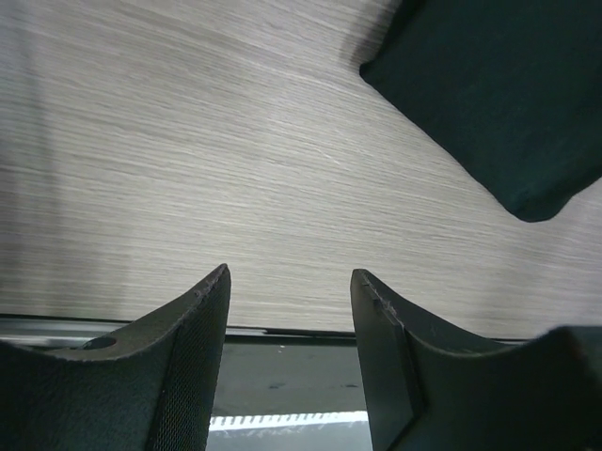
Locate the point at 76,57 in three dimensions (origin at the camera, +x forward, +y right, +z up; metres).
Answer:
(0.211, -0.130, 0.098)

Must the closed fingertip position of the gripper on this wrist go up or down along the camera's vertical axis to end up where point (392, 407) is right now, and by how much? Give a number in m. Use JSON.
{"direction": "down", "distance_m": 0.025}

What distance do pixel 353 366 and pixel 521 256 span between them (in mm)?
227

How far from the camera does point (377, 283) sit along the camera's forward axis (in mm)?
121

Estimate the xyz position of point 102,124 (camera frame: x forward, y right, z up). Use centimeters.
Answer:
(23.1, -12.5, 6.5)

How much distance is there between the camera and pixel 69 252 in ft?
0.865

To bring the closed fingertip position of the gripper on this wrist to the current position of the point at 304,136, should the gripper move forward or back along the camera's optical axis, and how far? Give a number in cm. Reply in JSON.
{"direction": "forward", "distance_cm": 12.4}

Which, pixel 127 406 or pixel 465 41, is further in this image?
pixel 465 41

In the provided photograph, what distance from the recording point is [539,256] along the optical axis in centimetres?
42.3

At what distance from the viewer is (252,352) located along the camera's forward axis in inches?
14.31

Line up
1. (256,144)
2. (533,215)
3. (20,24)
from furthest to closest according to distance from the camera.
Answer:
(533,215) > (256,144) > (20,24)

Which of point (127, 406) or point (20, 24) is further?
point (20, 24)

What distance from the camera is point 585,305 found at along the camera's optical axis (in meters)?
0.504

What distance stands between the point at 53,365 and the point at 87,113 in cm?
22.8

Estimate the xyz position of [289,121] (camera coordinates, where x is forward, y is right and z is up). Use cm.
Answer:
(26.4, -0.9, 7.6)

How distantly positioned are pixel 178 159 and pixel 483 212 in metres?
0.287

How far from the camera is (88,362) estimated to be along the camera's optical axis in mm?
46

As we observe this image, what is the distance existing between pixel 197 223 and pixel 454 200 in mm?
233

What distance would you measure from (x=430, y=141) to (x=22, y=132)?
0.289 meters

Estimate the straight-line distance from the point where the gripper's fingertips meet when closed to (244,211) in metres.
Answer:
0.148

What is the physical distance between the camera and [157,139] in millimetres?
244

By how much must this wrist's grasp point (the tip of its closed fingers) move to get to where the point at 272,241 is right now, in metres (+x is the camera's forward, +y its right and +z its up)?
(0.160, -0.021, 0.006)

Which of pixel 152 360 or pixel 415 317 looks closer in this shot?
pixel 152 360

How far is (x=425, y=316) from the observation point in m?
0.092

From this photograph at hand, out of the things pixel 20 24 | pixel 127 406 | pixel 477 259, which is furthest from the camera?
pixel 477 259

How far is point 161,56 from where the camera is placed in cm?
22.2

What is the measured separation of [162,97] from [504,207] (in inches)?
12.56
